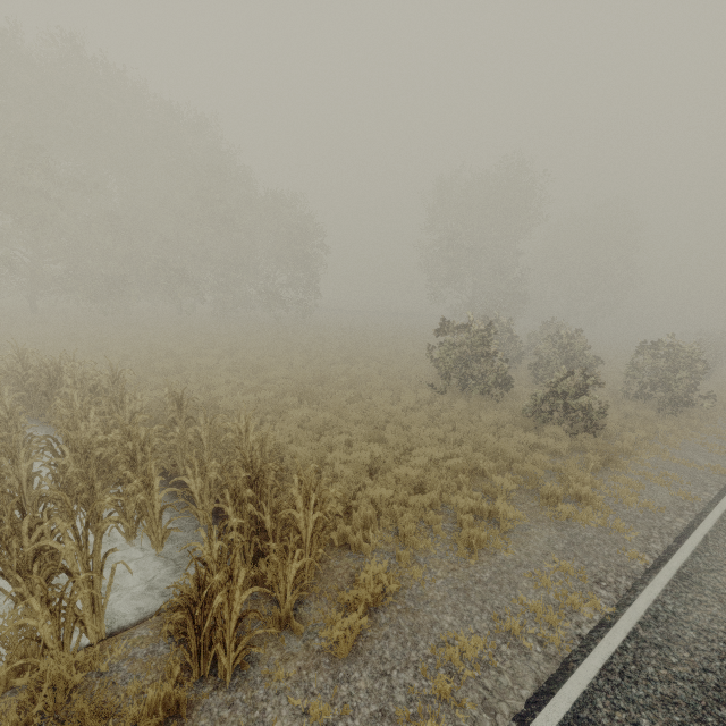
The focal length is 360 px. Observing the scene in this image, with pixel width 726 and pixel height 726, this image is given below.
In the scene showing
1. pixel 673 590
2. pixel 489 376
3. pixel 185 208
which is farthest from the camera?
pixel 185 208

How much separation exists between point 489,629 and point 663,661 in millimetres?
2167

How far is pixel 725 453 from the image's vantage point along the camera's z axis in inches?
503

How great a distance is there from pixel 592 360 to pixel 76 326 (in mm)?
30152

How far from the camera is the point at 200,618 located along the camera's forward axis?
160 inches

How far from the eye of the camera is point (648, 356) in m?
17.3

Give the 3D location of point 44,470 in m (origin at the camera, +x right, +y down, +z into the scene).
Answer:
(-7.51, 2.53, 8.57)

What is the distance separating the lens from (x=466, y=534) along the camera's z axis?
263 inches

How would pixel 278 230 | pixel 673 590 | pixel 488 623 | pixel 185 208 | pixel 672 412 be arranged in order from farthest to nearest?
pixel 278 230 > pixel 185 208 > pixel 672 412 > pixel 673 590 > pixel 488 623

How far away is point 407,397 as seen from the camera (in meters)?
14.3

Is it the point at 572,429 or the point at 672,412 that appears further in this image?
the point at 672,412

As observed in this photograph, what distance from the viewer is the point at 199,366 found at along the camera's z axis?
55.3 feet

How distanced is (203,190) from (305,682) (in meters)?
30.7

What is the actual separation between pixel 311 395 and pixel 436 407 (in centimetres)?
483

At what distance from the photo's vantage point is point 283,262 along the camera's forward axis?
32125 millimetres

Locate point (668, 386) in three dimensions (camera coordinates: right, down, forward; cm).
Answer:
(1384, 105, 1644)

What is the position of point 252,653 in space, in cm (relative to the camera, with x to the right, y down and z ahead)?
(-138, 364, 454)

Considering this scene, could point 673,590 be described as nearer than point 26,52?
Yes

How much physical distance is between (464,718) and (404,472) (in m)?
4.79

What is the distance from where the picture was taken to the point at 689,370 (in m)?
16.9

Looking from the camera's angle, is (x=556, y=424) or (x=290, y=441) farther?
(x=556, y=424)
